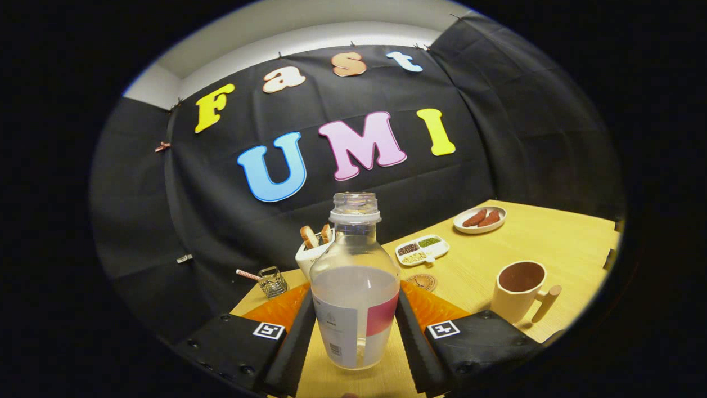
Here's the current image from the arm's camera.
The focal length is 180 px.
The distance separating the coaster at <422, 282> and the bottle at <354, 289> is roughly 33.3 cm.
The distance from the camera to the bottle at <354, 289> is 9.4 cm.
Comparing the coaster at <422, 282> and the spot at pixel <315, 166>, the more distant object is the spot at pixel <315, 166>.
Of the spot at pixel <425, 253> and the spot at pixel <431, 310>, nearest the camera position is the spot at pixel <431, 310>.
The spot at pixel <259, 92> has a depth from the camera of 71.0 cm.
